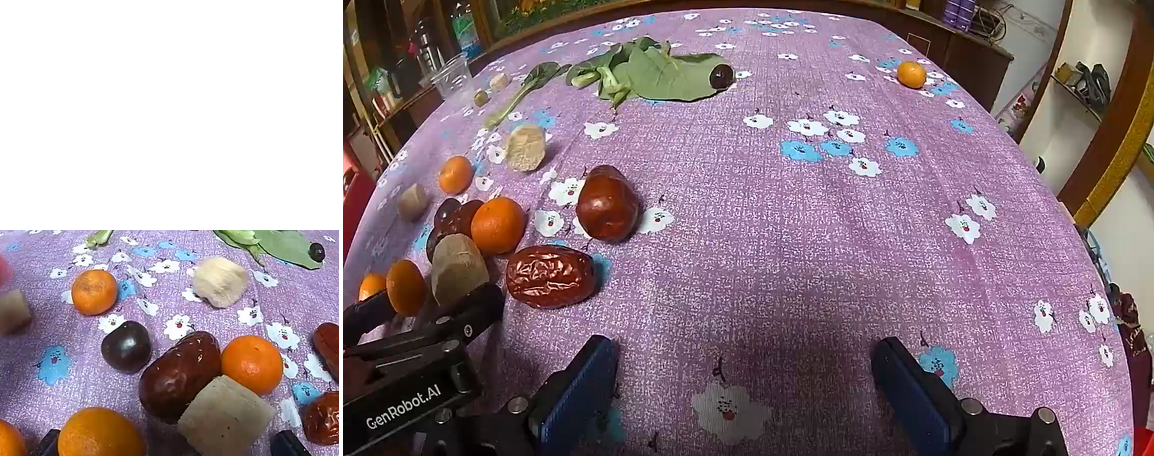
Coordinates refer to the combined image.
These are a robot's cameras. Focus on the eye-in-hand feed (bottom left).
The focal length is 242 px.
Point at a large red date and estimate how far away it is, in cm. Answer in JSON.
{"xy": [178, 376], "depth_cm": 10.4}
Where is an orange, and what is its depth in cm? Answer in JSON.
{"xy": [102, 448], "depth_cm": 8.0}
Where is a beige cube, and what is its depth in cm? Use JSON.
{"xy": [225, 421], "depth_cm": 8.8}
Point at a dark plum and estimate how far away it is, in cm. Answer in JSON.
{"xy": [317, 251], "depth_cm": 21.6}
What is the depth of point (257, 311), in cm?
16.1
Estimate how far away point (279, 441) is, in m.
0.099
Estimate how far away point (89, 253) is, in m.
0.221
